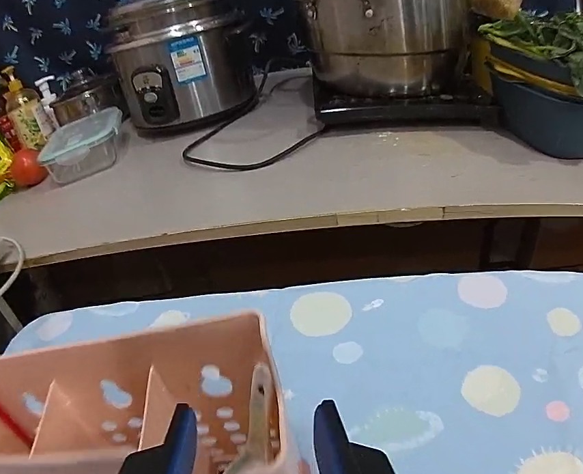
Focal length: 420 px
The depth of the counter at [355, 182] is four hundred ninety-two millimetres.
The depth of the cloth-covered tabletop at [491, 400] is two hundred sixty-nine millimetres.
The depth of the spoon at [252, 434] is one hundred ninety-five millimetres.
The depth of the rice cooker at [176, 59] is six hundred thirty-two millimetres.
The depth of the utensil holder at [115, 400] is two hundred seven millimetres.
The depth of the spot at [575, 270] is six hundred six millimetres.
The distance from the camera to the spot at [78, 73] is eight hundred thirty-two millimetres.
Along the camera's viewing axis, the spot at [403, 372] is three hundred four millimetres out.
